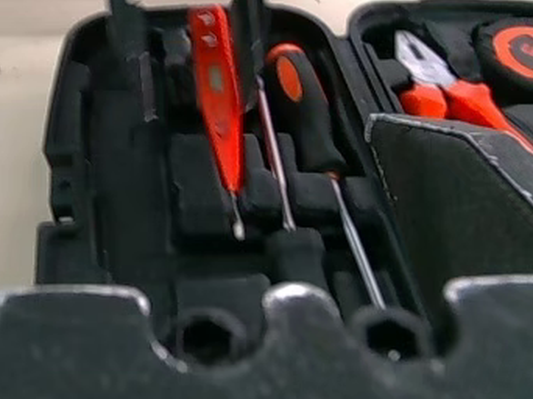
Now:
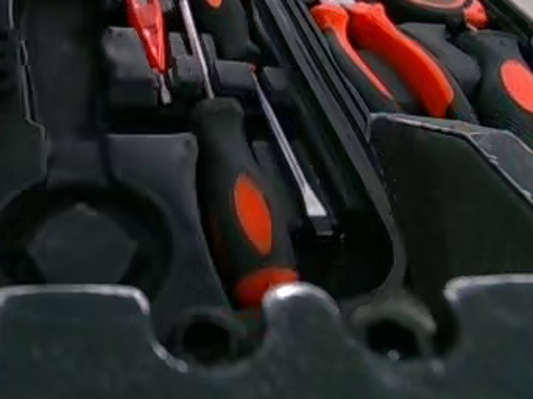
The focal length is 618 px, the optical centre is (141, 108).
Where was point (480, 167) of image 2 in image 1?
on the gripper
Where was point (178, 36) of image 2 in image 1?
[253, 140]
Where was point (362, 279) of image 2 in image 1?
out of view
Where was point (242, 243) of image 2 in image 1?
out of view
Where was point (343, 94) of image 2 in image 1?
hidden
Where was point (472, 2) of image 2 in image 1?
out of view
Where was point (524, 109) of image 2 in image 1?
out of view
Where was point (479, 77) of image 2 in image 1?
out of view
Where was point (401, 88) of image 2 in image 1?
hidden
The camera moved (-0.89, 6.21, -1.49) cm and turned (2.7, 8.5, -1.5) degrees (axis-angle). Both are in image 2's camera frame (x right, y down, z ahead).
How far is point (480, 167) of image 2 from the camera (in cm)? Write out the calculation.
Same point in image 1: it moves with the camera, so can't triangulate
Depth: about 7.2 cm
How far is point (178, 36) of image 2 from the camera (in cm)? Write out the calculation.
Same point in image 1: (253, 140)
Lens distortion: small
Without the rotation = (253, 140) rotated by (-2.7, -8.5, 1.5) degrees = (159, 170)
Parallax in y = 170 - 36 = 134 px
Pixels from centre = 170 - 108 = 62 px
Depth = (focal length * move down - pixels from centre * move ahead) / parallax = (618 * 6.21 - 62 * (-1.49)) / 134 = (3837.78 - (-92.38)) / 134 = 3930.16 / 134 = 29.3 cm
